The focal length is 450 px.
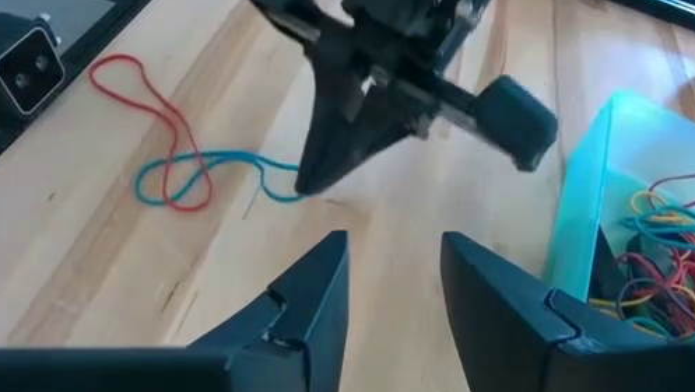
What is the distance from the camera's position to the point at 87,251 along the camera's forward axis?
10.27 inches

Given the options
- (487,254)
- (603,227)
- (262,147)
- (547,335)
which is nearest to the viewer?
(547,335)

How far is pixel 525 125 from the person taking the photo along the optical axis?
203 mm

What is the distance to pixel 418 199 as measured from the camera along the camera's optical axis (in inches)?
12.85

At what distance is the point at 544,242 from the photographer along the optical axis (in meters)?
0.329

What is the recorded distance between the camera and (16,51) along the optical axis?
26.5 centimetres

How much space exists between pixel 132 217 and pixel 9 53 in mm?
115

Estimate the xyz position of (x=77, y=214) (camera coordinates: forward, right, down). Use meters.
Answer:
(0.271, -0.158, 0.011)

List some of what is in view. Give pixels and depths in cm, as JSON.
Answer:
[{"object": "bin", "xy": [589, 224], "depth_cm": 26.9}]

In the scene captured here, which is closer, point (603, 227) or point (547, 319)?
point (547, 319)

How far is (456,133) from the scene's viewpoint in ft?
1.215

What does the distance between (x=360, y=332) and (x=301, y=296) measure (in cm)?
20.4

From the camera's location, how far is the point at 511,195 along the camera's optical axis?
346 millimetres

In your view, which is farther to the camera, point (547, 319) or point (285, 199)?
point (285, 199)

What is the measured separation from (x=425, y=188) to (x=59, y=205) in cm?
23.5

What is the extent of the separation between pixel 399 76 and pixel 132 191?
178mm

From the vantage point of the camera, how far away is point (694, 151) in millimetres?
347

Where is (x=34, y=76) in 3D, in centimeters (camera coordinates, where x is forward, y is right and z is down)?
(28.2, -19.3, -7.4)
